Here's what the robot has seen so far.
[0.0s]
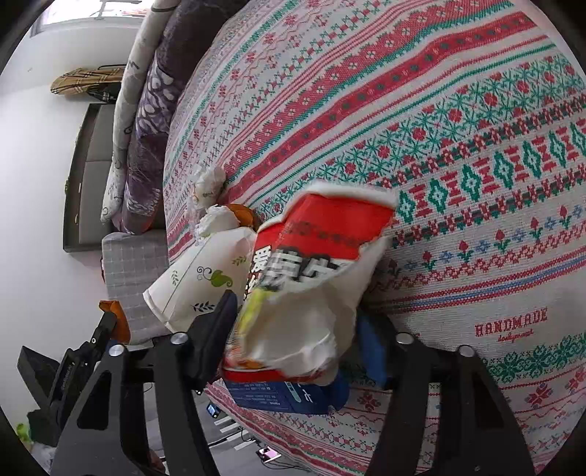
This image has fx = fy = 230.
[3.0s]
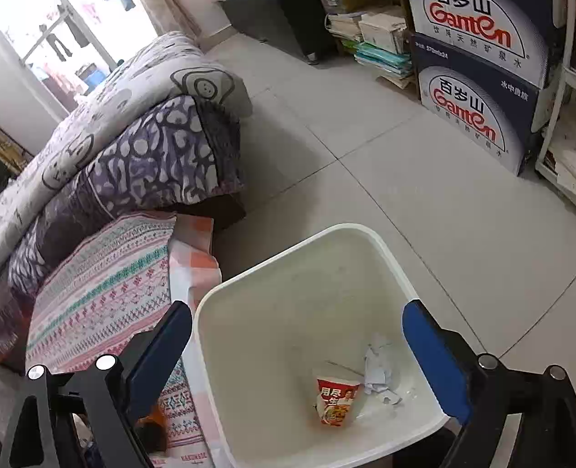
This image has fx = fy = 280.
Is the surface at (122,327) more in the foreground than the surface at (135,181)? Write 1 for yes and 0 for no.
1
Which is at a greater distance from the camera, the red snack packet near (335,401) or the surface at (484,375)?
The red snack packet near (335,401), I'd say.
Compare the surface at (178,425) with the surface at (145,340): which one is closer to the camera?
The surface at (145,340), it seems.
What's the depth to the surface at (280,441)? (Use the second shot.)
28.1 centimeters from the camera.
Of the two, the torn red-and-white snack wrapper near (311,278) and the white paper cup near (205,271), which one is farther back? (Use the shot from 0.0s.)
Probably the white paper cup.
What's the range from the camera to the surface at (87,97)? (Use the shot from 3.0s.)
Depth: 121.4 centimeters.
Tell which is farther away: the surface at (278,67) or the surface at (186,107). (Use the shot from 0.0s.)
The surface at (186,107) is deeper.
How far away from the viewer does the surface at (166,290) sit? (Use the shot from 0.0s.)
Roughly 11.2 centimeters from the viewpoint.
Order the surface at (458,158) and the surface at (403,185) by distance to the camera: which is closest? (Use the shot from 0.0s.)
It's the surface at (458,158).
